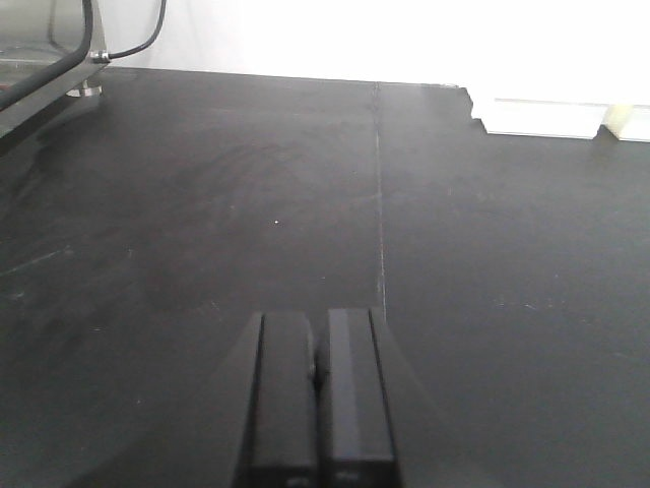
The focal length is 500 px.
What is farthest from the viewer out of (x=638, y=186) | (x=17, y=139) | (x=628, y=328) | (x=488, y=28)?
(x=488, y=28)

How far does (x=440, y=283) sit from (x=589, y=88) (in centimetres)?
36.7

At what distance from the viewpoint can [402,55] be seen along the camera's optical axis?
780 millimetres

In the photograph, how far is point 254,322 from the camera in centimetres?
10.5

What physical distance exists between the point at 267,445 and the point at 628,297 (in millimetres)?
385

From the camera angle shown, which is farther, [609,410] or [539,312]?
[539,312]

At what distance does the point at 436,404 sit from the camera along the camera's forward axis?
279 millimetres

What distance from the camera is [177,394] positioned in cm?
28.7

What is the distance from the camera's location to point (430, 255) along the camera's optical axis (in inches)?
16.11

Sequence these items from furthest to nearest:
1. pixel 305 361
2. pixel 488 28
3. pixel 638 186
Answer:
pixel 488 28 > pixel 638 186 > pixel 305 361

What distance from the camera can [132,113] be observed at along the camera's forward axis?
26.00 inches

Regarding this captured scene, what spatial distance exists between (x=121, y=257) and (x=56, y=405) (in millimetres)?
138

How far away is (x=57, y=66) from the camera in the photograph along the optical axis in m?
0.608

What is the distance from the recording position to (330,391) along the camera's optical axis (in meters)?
0.085

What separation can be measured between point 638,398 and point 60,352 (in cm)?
35.0

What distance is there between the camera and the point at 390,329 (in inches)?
13.26

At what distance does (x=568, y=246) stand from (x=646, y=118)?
27.2cm

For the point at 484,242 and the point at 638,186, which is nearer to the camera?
the point at 484,242

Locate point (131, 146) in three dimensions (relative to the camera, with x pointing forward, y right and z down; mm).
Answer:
(572, -209, -87)

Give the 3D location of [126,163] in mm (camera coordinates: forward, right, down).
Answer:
(538, -202, -64)

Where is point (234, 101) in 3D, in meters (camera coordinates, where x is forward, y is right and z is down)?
(0.710, -0.114, -0.173)

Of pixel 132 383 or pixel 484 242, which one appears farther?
pixel 484 242

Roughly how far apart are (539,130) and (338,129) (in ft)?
0.802
